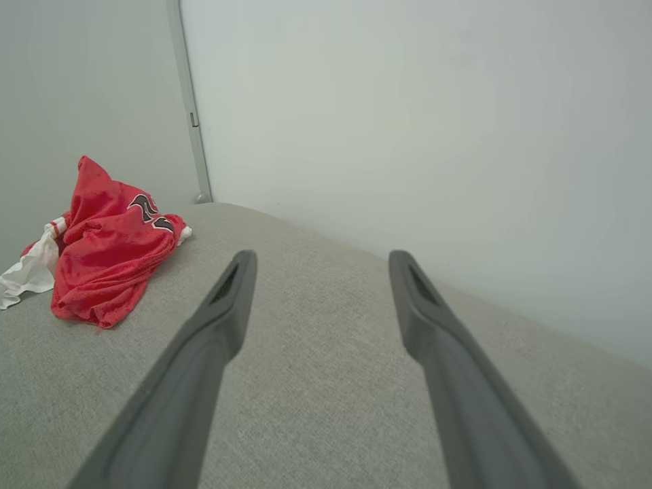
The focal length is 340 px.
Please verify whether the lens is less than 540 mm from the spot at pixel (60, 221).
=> Yes.
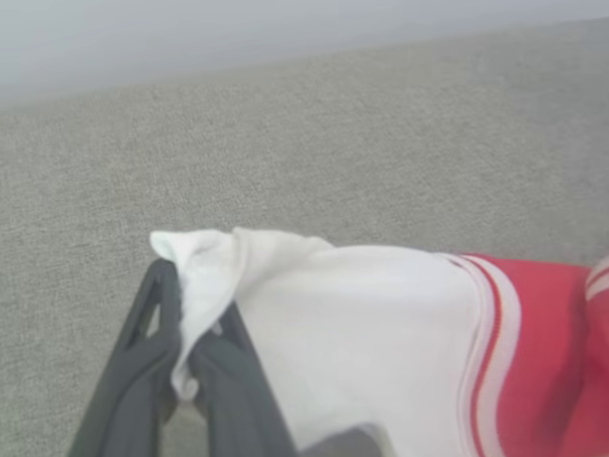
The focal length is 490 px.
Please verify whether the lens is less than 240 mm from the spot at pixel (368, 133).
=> No.
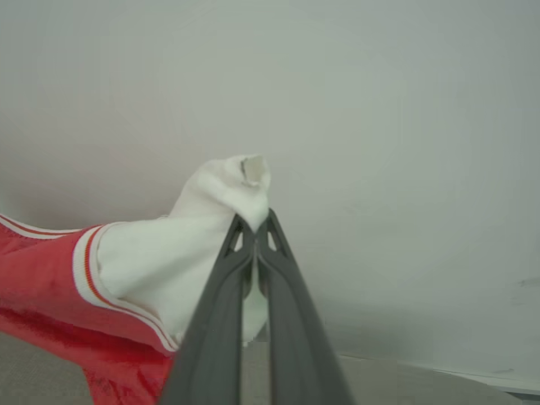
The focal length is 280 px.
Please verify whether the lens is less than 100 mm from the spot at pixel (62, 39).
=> No.
